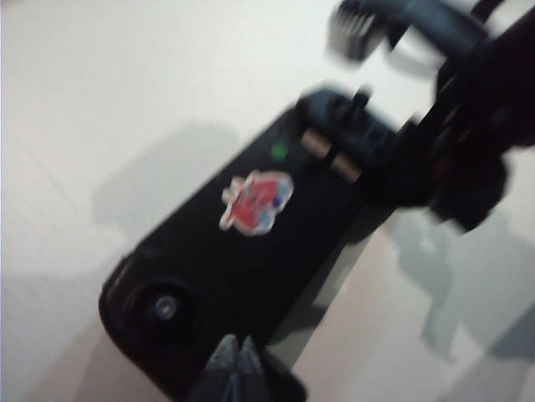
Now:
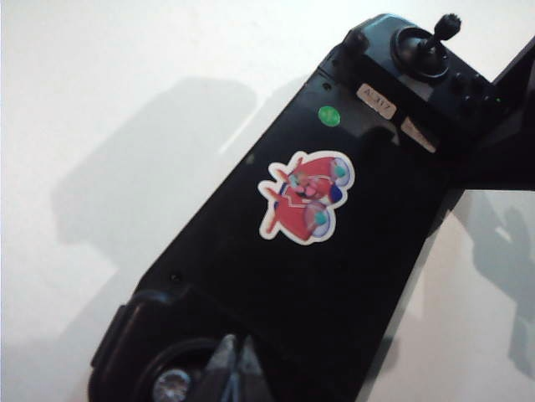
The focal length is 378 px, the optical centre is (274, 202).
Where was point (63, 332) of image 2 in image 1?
[91, 279]
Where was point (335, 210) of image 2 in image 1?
[275, 214]
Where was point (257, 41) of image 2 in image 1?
[241, 95]
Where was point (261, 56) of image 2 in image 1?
[243, 106]
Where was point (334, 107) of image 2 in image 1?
[283, 147]
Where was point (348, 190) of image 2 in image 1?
[286, 200]
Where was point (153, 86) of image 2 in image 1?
[164, 126]
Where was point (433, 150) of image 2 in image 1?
[357, 176]
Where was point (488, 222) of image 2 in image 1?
[415, 235]
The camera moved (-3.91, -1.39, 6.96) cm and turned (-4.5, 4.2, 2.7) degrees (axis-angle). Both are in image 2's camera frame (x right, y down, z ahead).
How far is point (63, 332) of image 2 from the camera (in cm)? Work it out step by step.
Match in image 1: (91, 279)
Lens distortion: small
Corrected for the turn = (91, 279) rotated by (4.5, -4.2, -2.7) degrees = (62, 260)
Disparity in y = 260 - 332 = -72 px
Pixels from centre = 260 - 202 = 58 px
Depth = (focal length · move down - pixels from centre · move ahead) / disparity = (378 · (-1.39) - 58 · 6.96) / (-72) = (-525.42 - 403.68) / (-72) = -929.1 / (-72) = 12.9 cm
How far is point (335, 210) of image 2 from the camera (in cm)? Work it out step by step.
Match in image 1: (275, 214)
Lens distortion: small
Corrected for the turn = (275, 214) rotated by (4.5, -4.2, -2.7) degrees = (247, 185)
Disparity in x = 247 - 335 = -88 px
Pixels from centre = 247 - 274 = -27 px
Depth = (focal length · move right - pixels from centre · move ahead) / disparity = (378 · (-3.91) - (-27) · 6.96) / (-88) = (-1477.98 - (-187.92)) / (-88) = -1290.06 / (-88) = 14.7 cm
